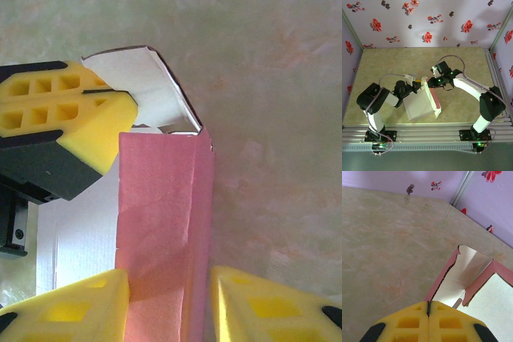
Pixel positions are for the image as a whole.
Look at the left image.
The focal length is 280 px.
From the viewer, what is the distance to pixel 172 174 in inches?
3.52

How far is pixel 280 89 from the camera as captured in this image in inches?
7.43

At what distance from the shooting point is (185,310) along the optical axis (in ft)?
0.284

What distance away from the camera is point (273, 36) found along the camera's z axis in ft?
0.625

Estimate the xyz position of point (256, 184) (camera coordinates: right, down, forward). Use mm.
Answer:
(60, 10, 195)

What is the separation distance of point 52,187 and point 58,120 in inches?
1.51

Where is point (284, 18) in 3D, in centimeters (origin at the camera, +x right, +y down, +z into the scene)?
(7.6, -10.2, 18.7)

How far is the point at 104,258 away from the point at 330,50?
0.781 ft

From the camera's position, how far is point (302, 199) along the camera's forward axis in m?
0.183

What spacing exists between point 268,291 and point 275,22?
184 millimetres

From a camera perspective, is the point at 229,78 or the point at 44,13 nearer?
the point at 229,78

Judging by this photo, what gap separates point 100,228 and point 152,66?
0.593 feet

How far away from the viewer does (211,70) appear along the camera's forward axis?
0.689 feet

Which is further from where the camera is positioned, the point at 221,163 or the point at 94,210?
the point at 94,210

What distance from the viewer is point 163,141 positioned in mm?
91

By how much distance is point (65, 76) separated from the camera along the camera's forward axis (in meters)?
0.132

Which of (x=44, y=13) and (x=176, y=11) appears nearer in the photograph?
(x=176, y=11)

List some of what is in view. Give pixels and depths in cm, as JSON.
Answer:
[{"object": "folded pink wall", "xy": [162, 200], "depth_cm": 9.0}]
